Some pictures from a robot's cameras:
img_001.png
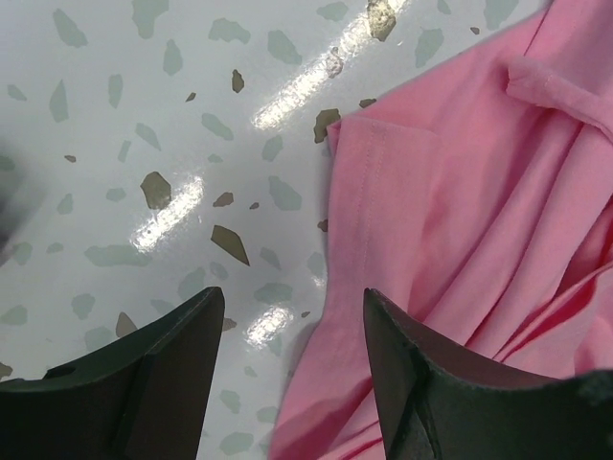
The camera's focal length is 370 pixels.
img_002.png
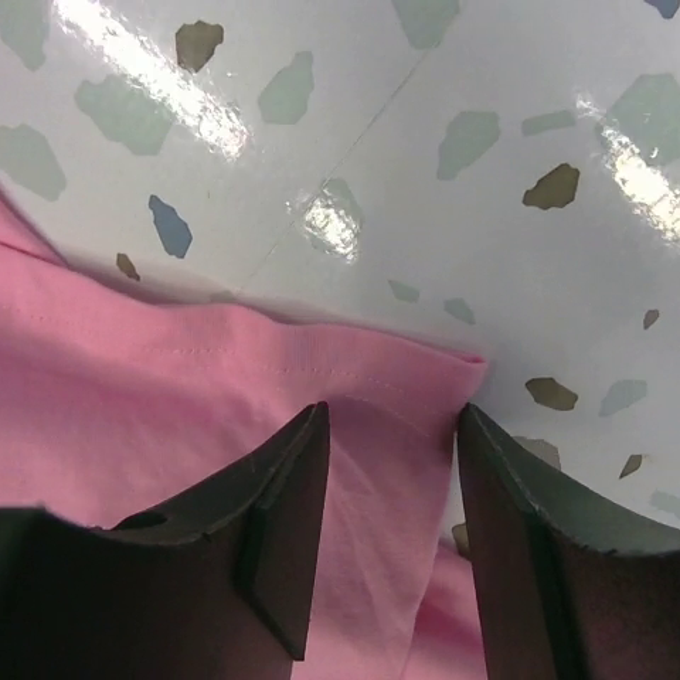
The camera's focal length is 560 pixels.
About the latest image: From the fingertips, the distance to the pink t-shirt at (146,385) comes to 6.8 centimeters.
